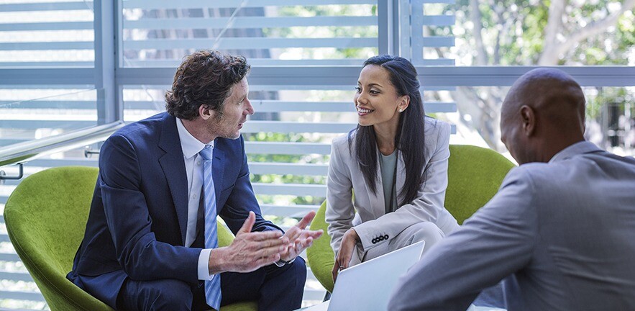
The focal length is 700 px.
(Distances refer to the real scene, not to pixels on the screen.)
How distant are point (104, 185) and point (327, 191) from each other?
930mm

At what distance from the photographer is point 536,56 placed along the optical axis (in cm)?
394

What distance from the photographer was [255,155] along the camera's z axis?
375 cm

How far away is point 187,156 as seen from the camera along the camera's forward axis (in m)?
2.36

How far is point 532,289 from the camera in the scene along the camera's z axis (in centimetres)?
118

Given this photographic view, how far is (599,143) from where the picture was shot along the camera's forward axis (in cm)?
380

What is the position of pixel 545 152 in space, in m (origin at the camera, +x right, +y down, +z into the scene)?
(0.42, 0.00, 1.28)

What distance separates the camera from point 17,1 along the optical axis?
3404 millimetres

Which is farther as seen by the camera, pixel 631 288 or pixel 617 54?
pixel 617 54

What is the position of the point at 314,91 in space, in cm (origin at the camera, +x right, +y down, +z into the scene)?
(-1, -33, 362)

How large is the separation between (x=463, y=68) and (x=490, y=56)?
0.46m

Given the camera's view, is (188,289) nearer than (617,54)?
Yes

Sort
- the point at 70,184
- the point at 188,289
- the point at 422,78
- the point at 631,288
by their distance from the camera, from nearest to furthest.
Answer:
the point at 631,288 → the point at 188,289 → the point at 70,184 → the point at 422,78

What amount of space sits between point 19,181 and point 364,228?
1552 mm

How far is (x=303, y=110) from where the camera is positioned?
12.0 ft

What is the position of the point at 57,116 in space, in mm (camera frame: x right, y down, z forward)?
(-1241, -183, 3340)

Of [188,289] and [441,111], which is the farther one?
[441,111]

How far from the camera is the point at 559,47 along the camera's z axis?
390 cm

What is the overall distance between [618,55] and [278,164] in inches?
72.3

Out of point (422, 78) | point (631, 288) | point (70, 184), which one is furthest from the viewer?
point (422, 78)

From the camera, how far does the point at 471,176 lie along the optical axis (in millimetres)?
2980

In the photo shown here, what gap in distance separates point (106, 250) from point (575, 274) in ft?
5.18

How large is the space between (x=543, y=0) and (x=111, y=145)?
2.66 meters
